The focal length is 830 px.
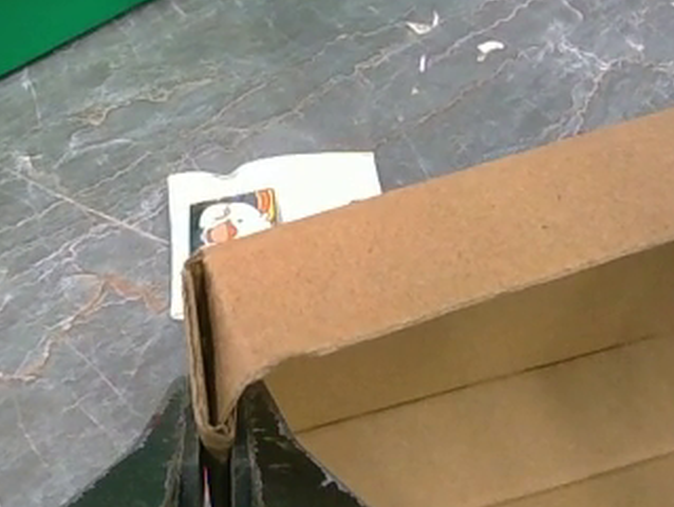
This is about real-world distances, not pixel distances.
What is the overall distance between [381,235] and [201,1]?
22.5cm

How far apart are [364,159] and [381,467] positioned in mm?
106

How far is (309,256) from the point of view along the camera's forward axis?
113 mm

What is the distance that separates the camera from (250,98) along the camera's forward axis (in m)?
0.282

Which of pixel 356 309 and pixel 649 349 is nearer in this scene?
pixel 356 309

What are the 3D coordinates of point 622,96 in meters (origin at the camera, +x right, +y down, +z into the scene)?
(0.088, -0.049, 0.274)

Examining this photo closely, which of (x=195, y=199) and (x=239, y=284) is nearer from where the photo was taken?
(x=239, y=284)

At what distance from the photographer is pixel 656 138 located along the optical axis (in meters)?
0.128

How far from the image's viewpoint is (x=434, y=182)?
0.122 metres

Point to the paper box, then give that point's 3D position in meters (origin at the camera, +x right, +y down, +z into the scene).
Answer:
[558,332], at (0.047, 0.017, 0.184)

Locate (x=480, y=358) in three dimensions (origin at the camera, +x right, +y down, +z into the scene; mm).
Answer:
(30, 23, 181)

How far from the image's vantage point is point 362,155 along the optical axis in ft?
0.852

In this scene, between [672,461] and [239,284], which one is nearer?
[239,284]

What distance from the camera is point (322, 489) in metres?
0.093

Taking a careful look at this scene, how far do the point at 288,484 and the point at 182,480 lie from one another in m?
0.012

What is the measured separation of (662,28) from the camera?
0.290 metres

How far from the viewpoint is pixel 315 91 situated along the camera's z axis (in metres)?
0.282

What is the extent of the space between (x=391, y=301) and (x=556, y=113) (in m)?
0.181
